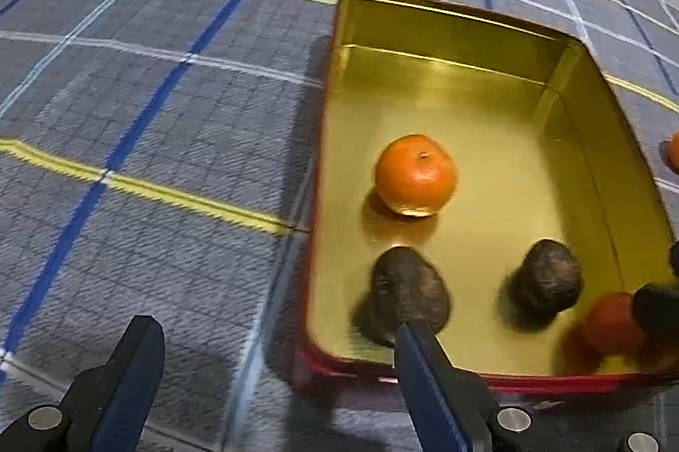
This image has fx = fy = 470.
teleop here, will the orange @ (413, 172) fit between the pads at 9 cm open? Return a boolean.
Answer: true
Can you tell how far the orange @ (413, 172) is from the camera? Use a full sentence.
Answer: The range from the camera to the orange @ (413, 172) is 20.7 cm.
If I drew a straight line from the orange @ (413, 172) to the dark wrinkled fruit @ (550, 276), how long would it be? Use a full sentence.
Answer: A straight line from the orange @ (413, 172) to the dark wrinkled fruit @ (550, 276) would be 8.0 cm long.
